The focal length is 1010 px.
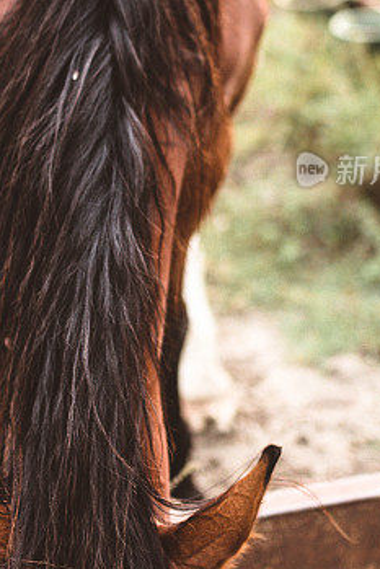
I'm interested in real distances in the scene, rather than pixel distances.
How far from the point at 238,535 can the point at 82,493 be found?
159 millimetres

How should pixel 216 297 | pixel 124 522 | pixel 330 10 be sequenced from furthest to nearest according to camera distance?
1. pixel 330 10
2. pixel 216 297
3. pixel 124 522

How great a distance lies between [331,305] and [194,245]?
25.9 inches

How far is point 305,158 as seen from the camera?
3.59 metres

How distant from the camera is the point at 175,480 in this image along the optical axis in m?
1.58

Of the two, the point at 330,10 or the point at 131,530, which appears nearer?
the point at 131,530

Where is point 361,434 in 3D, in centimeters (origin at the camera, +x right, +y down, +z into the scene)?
(43, 38, 267)

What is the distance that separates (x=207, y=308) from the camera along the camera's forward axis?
2953 millimetres

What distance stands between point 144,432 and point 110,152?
1.02ft

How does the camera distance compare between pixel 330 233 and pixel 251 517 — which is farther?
pixel 330 233

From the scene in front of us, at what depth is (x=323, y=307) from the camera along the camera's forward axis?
10.2 ft

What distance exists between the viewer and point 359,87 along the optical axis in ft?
12.4

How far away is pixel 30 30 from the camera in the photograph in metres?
1.20

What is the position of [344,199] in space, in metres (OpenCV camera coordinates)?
(0.53, -0.29, 3.50)

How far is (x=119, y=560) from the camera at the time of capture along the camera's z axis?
3.27 ft

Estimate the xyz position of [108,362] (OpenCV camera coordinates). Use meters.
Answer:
(-0.08, 0.08, 1.06)

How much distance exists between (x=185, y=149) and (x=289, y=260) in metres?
2.07

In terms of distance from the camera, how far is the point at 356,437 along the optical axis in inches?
105

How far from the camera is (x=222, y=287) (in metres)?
3.24

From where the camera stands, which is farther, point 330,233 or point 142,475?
point 330,233

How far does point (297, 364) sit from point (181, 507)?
1.87 m

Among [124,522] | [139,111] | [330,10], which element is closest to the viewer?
[124,522]

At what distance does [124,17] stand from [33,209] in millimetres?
258
